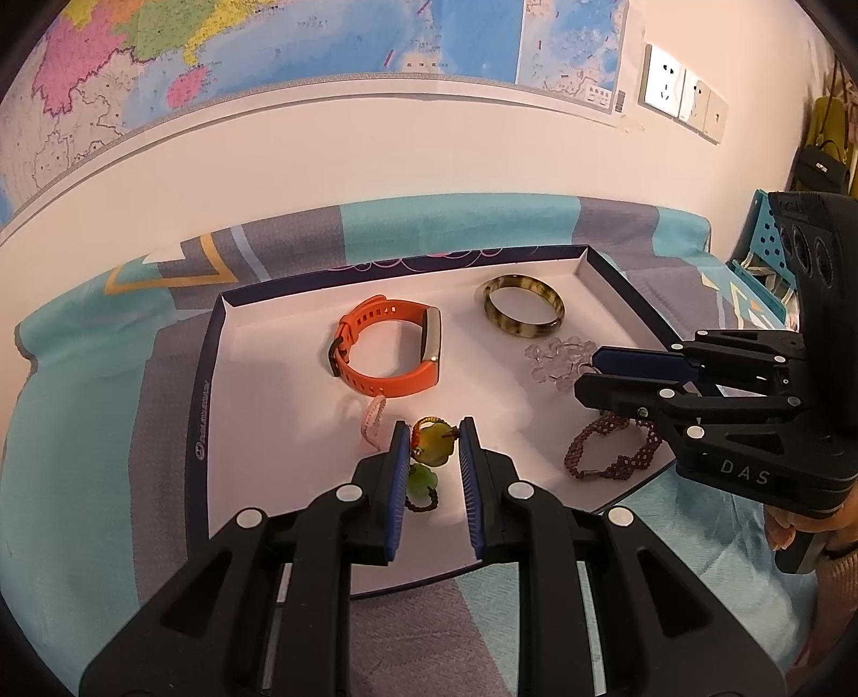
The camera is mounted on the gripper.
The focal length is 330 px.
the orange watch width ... 0.059m
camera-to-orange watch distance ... 0.204m
